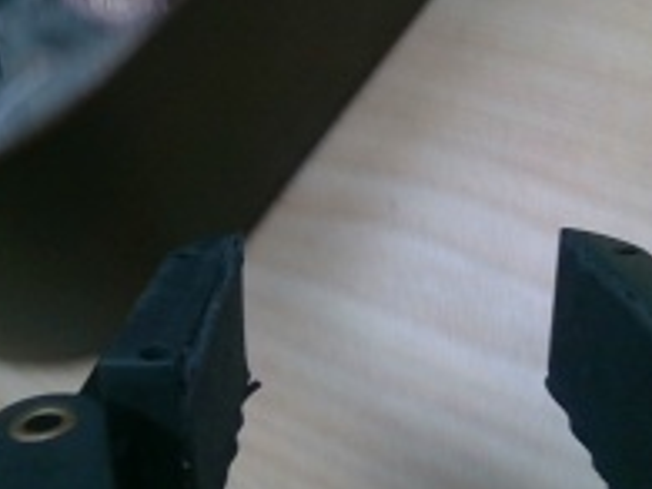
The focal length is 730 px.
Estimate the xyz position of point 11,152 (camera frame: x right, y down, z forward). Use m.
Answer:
(-0.045, -0.013, 0.106)

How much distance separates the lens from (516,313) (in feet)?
0.485

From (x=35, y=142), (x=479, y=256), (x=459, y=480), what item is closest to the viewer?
(x=35, y=142)

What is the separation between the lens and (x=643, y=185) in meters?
0.159

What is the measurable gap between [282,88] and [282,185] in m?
0.026

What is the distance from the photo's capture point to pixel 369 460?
137mm

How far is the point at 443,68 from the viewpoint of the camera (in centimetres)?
18.6

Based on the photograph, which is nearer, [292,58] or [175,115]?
[175,115]

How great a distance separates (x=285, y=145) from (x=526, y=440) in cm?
8.0

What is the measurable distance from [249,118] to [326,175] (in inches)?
1.27

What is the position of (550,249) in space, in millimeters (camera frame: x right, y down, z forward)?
(48, 1, 154)

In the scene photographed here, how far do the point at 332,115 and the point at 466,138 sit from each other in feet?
0.108

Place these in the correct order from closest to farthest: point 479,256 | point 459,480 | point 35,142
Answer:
1. point 35,142
2. point 459,480
3. point 479,256

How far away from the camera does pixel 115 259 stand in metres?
0.134

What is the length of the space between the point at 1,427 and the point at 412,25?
16.0 centimetres

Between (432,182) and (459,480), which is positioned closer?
(459,480)

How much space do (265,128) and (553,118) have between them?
0.070m

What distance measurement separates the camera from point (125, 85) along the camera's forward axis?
114 mm

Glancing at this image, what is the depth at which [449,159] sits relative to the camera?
17.1 cm

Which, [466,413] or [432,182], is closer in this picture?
[466,413]

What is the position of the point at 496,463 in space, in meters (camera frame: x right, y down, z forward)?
(0.031, 0.040, 0.133)

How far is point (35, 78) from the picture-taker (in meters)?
0.134

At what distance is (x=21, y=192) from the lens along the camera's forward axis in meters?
0.111
